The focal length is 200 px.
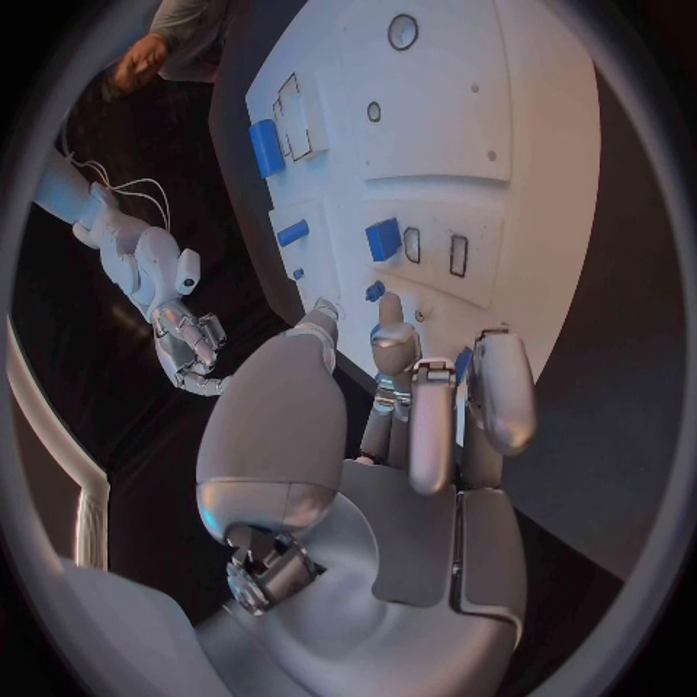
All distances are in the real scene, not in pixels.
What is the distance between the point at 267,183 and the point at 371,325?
0.24 m

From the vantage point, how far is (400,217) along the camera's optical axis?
134 mm

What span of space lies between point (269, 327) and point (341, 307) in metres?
0.95

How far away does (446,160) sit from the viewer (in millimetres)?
88

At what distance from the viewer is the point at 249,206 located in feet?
1.17

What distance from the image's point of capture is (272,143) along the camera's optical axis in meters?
0.17

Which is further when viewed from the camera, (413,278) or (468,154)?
(413,278)

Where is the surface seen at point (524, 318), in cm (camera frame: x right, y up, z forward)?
(11.6, 1.6, 10.1)

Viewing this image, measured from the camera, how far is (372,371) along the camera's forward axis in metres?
0.30

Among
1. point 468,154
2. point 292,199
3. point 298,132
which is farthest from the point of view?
point 292,199

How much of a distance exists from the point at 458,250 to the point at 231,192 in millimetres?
549

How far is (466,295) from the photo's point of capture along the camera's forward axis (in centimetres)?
12.4

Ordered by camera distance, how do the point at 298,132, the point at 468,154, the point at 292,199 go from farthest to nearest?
the point at 292,199, the point at 298,132, the point at 468,154

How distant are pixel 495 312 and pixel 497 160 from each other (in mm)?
81

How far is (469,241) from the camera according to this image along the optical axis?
10.4 cm

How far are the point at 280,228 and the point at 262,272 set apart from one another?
11.68 inches

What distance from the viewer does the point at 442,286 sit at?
137 mm

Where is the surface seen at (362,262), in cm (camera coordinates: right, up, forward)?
(1.1, 7.3, 20.0)

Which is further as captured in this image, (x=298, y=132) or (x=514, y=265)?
(x=298, y=132)

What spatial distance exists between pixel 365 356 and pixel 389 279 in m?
0.13

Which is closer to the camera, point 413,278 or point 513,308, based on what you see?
point 513,308

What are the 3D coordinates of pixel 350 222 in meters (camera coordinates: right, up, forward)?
(-0.001, 0.100, 0.181)

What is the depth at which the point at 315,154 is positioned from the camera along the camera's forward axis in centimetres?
15.8
